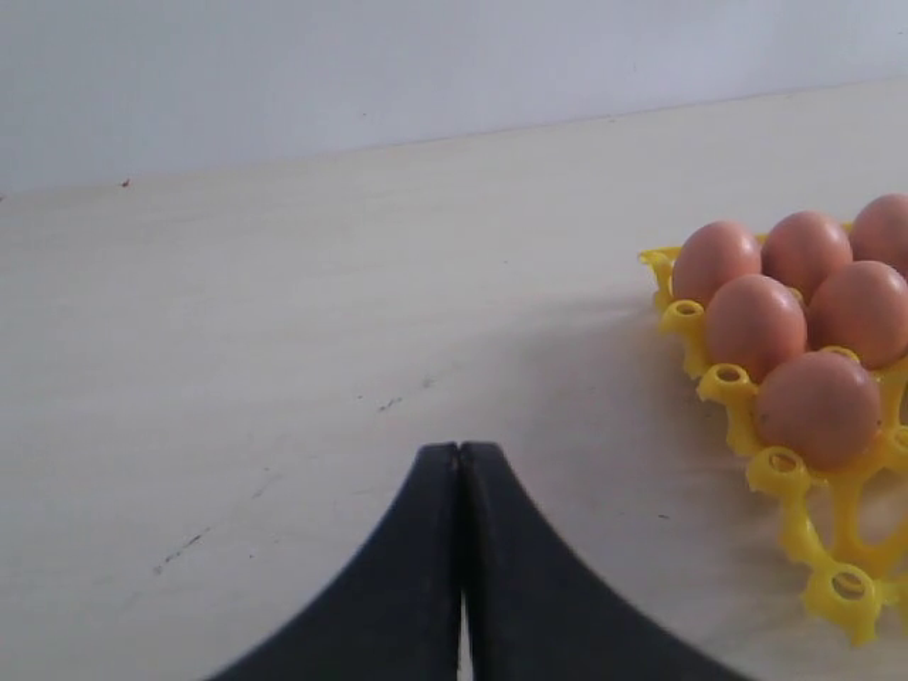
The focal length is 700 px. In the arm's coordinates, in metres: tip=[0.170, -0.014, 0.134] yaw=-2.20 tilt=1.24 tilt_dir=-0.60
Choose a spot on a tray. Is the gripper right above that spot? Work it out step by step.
Tray: at (830, 590)
Where the gripper would land: below the picture
Error right in the picture: about 0.114 m
Error up in the picture: about 0.049 m
Picture right, in the arm's axes = (cos(yaw), sin(yaw)) = (cos(-2.20), sin(-2.20)) = (-0.589, -0.808)
Picture up, in the arm's axes = (-sin(yaw), cos(yaw)) = (0.808, -0.589)
Move = error right * picture right + error up * picture up = 0.114 * (-0.589, -0.808) + 0.049 * (0.808, -0.589) = (-0.028, -0.121) m
Target = tip + move = (0.170, -0.014) + (-0.028, -0.121) = (0.142, -0.135) m
Length of the move = sqrt((-0.028)^2 + (-0.121)^2) = 0.124 m
Lined up (within 0.02 m)? 0.124 >= 0.02, so no
